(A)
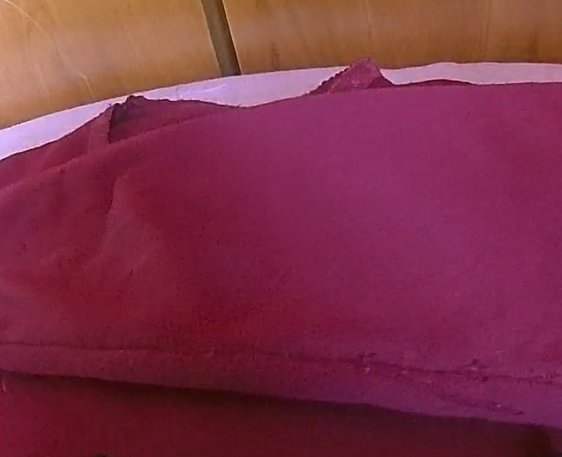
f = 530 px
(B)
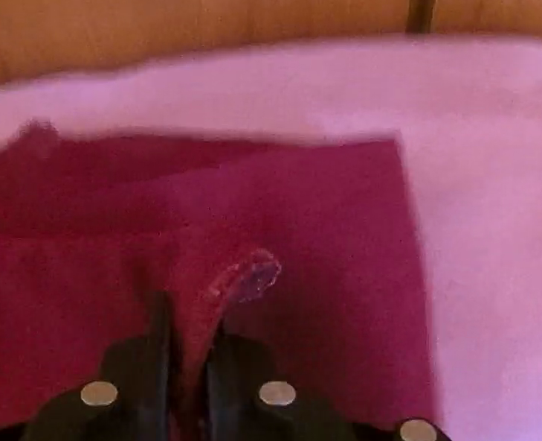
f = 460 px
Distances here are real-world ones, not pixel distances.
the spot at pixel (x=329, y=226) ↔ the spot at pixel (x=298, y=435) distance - 7.9 centimeters
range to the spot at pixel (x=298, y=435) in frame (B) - 7.0 centimeters
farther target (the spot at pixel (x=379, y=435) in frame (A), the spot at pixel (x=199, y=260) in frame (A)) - the spot at pixel (x=199, y=260) in frame (A)
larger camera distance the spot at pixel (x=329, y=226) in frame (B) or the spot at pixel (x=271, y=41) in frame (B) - the spot at pixel (x=271, y=41) in frame (B)
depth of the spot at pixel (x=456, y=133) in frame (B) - 23.3 centimeters
